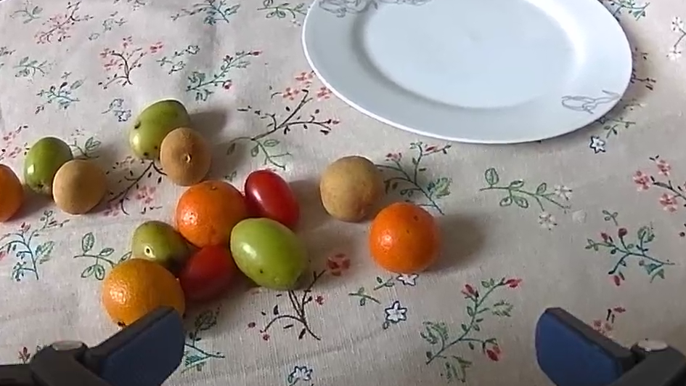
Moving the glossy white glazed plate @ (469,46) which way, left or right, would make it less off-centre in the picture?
Left.
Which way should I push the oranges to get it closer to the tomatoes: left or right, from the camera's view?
Left.
